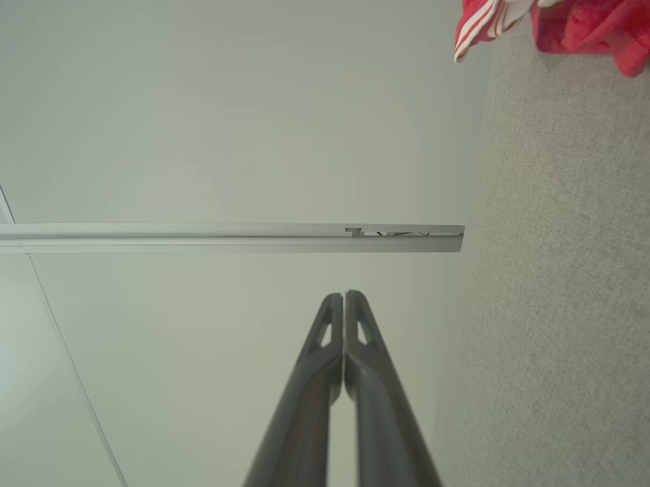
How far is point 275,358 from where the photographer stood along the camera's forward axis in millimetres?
886

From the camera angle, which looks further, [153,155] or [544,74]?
[153,155]

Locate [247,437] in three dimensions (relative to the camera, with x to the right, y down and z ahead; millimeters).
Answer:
(-242, 596, 987)

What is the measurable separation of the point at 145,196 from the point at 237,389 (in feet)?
1.86

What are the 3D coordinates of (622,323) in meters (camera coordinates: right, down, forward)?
(0.145, 0.039, 0.152)

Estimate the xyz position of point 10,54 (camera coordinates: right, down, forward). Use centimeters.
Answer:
(-60.9, -36.6, 66.2)

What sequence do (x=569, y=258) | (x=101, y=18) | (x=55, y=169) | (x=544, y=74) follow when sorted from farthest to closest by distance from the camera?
1. (x=55, y=169)
2. (x=101, y=18)
3. (x=544, y=74)
4. (x=569, y=258)

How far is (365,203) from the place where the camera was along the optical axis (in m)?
0.73

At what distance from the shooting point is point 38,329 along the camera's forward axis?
847 mm

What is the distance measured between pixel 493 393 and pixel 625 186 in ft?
0.66

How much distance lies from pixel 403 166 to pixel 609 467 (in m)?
0.61

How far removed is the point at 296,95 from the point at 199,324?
1.947ft

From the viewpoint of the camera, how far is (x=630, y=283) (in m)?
0.15

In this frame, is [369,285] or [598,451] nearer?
[598,451]

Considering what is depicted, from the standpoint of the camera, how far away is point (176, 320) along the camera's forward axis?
2.811ft

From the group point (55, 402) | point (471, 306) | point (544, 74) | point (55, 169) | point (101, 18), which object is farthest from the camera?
point (55, 402)

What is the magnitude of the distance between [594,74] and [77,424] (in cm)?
135.0

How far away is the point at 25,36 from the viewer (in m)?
0.65

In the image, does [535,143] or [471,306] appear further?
[471,306]

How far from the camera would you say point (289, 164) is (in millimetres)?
710

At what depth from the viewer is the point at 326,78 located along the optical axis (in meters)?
0.65

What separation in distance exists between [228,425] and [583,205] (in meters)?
1.07

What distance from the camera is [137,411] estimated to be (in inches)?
38.20
